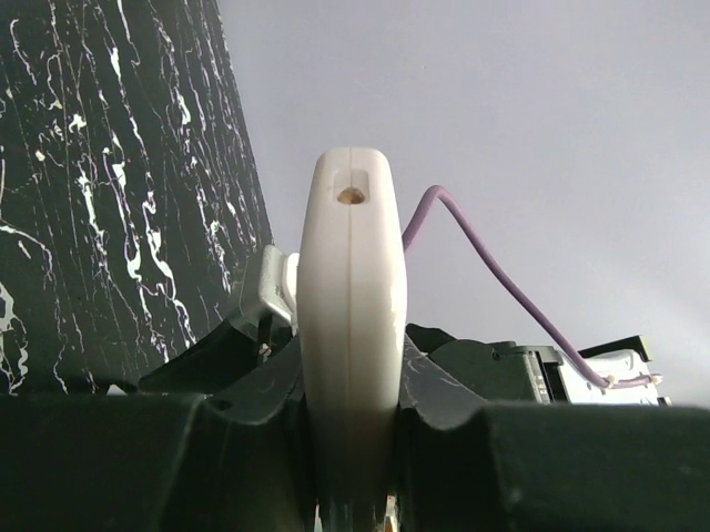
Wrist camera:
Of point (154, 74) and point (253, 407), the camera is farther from point (154, 74).
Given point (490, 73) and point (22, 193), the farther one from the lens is point (490, 73).
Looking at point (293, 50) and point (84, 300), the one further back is point (293, 50).
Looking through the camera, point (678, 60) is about 74.7 centimetres away.
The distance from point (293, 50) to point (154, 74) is 42.1 centimetres.
